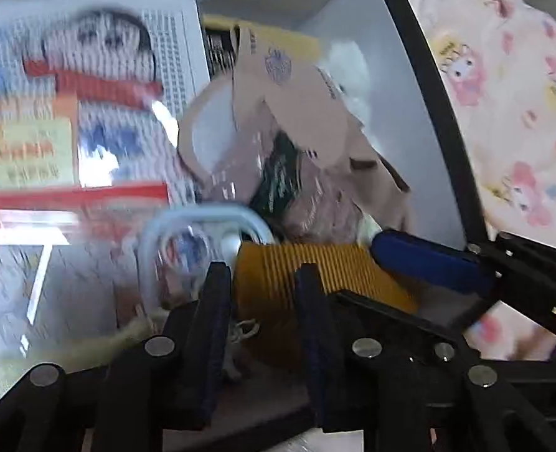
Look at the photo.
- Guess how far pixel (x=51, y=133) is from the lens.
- 125 mm
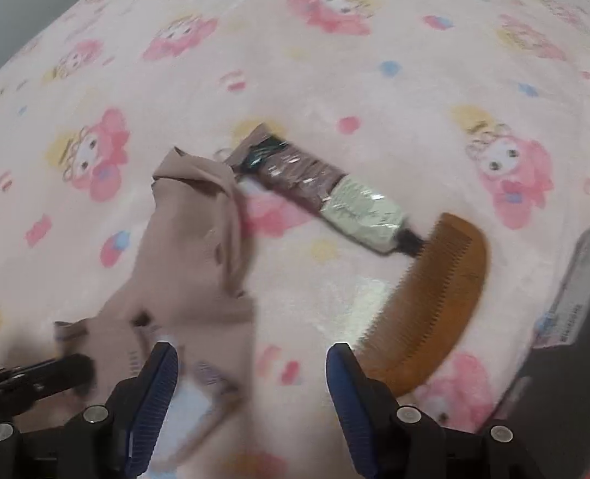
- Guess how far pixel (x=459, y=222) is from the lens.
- 196 mm
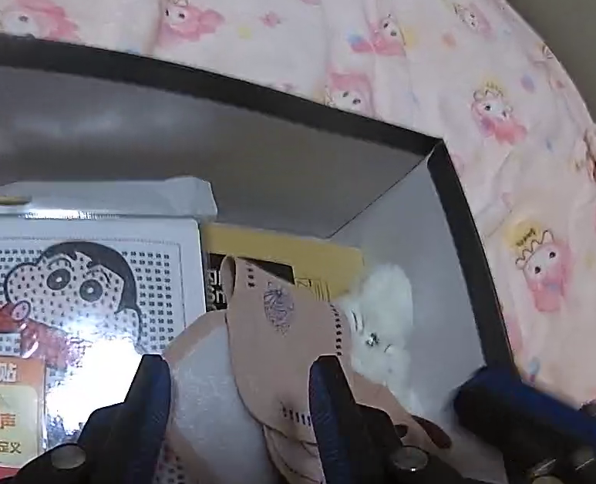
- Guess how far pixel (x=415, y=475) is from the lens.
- 74 mm
